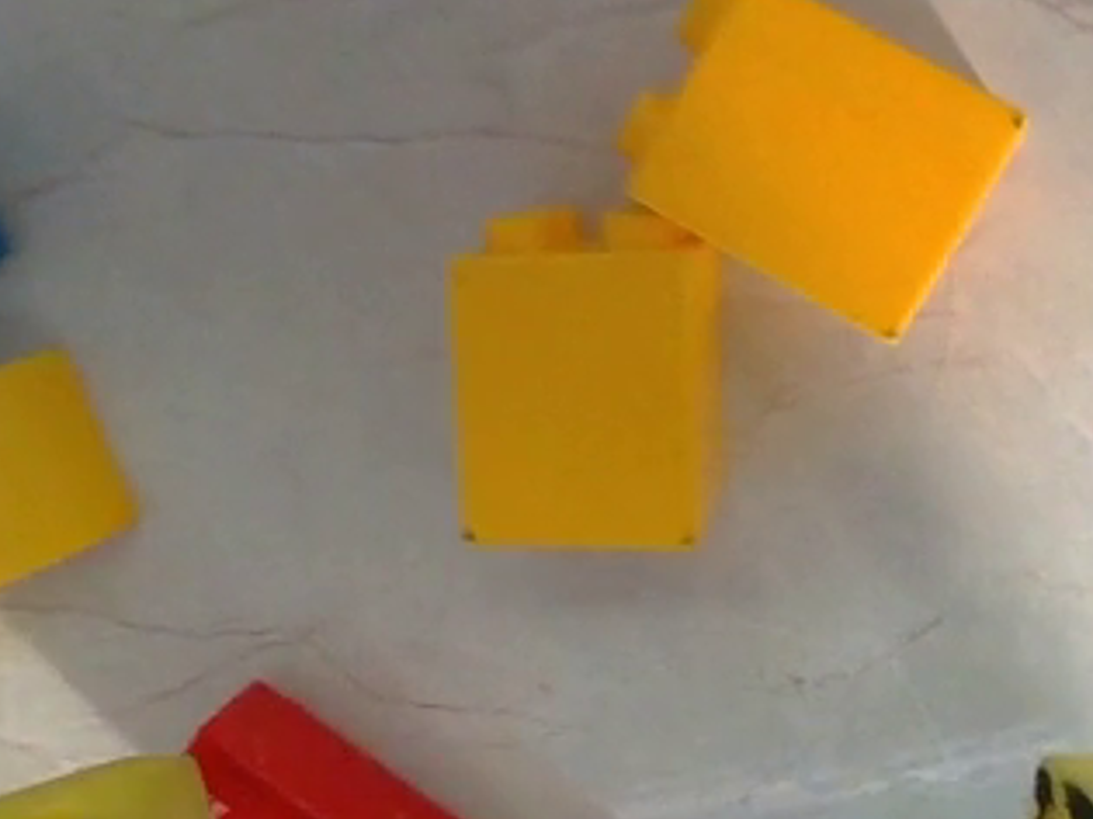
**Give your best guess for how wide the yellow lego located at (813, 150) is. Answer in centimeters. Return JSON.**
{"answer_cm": 3.7}

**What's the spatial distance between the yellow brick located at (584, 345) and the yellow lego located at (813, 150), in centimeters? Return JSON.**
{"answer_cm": 3.7}

